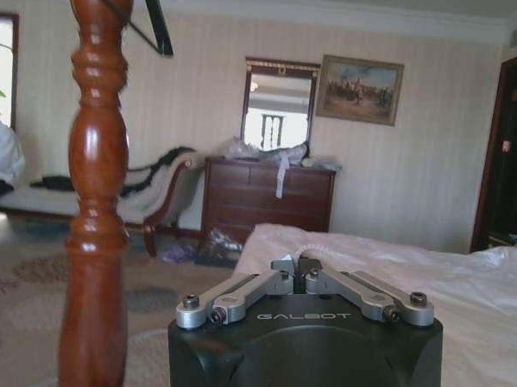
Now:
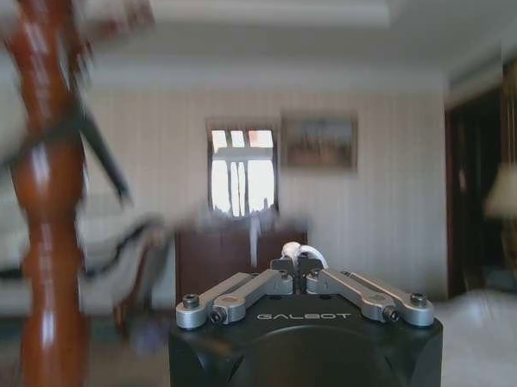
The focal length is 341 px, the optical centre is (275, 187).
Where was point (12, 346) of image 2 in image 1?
[57, 242]
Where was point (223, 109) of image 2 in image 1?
[264, 45]
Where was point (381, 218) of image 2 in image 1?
[413, 173]
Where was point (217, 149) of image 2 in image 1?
[254, 87]
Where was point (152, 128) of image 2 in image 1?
[192, 58]
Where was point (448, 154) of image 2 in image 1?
[495, 114]
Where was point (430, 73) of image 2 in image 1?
[491, 22]
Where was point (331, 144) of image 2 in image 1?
[371, 91]
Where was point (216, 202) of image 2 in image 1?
[248, 138]
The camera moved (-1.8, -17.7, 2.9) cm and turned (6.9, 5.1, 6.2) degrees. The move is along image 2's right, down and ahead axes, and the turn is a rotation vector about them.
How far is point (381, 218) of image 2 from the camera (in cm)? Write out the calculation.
Match in image 1: (413, 173)
Lens distortion: small
Corrected for the turn = (413, 173) rotated by (-6.9, -5.1, -6.2) degrees = (379, 201)
Parallax in y = 201 - 218 = -17 px
Pixels from centre = 201 - 187 = 14 px
Depth = (focal length * move down - pixels from centre * move ahead) / parallax = (341 * (-17.7) - 14 * 2.9) / (-17) = (-6035.7 - 40.6) / (-17) = -6076.3 / (-17) = 357.4 cm
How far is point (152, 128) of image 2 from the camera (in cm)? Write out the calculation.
Match in image 1: (192, 58)
Lens distortion: small
Corrected for the turn = (192, 58) rotated by (-6.9, -5.1, -6.2) degrees = (151, 111)
Parallax in y = 111 - 128 = -17 px
Pixels from centre = 111 - 187 = -76 px
Depth = (focal length * move down - pixels from centre * move ahead) / parallax = (341 * (-17.7) - (-76) * 2.9) / (-17) = (-6035.7 - (-220.4)) / (-17) = -5815.3 / (-17) = 342.1 cm
